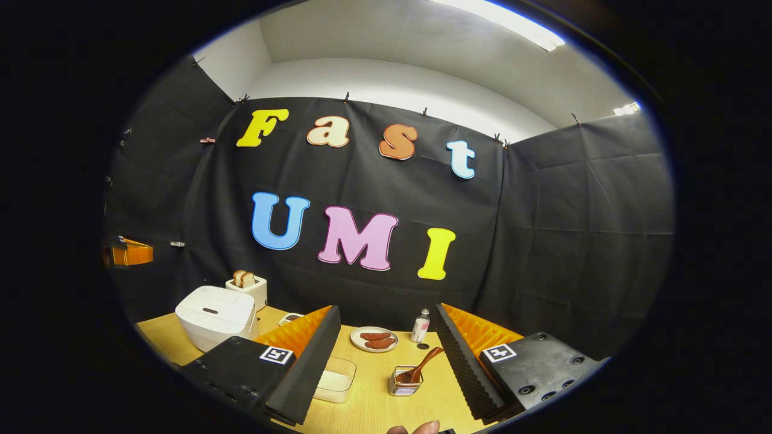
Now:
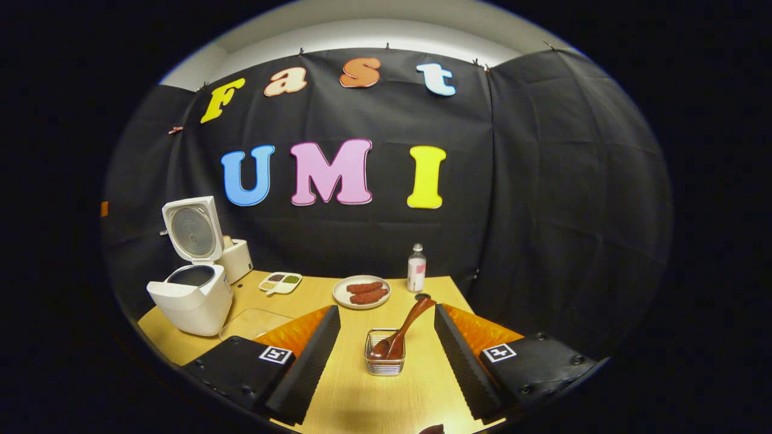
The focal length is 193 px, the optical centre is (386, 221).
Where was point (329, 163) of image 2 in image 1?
[359, 231]
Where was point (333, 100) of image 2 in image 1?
[370, 167]
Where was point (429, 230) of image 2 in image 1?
[431, 296]
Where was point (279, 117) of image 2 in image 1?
[318, 172]
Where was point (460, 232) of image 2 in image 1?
[455, 300]
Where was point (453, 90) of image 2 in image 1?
[473, 173]
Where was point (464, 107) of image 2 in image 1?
[478, 191]
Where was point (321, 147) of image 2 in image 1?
[353, 215]
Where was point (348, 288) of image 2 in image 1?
[362, 335]
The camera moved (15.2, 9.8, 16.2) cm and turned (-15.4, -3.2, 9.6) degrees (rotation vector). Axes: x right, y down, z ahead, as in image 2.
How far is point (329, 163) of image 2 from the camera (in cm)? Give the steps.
In image 1: (359, 231)
Lens distortion: too large to triangulate
Estimated depth: about 76.7 cm
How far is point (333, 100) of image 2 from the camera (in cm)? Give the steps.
In image 1: (370, 167)
Lens distortion: too large to triangulate
Estimated depth: about 71.5 cm
